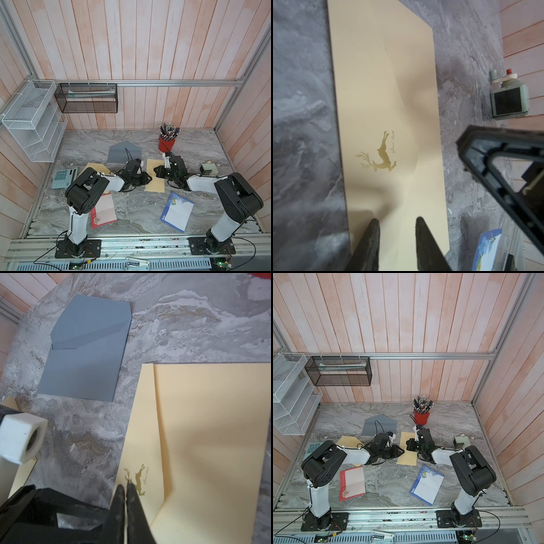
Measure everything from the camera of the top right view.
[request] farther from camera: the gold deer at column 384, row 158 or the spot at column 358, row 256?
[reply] The gold deer at column 384, row 158 is the farther one.
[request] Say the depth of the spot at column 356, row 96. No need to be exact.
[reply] 9 centimeters from the camera.
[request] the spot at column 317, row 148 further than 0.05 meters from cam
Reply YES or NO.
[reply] YES
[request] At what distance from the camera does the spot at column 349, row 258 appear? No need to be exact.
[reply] The camera is 8 centimeters from the spot at column 349, row 258.
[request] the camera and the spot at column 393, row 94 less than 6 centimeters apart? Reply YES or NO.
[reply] NO
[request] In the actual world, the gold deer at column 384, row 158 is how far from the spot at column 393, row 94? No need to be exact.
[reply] That's roughly 4 centimeters.
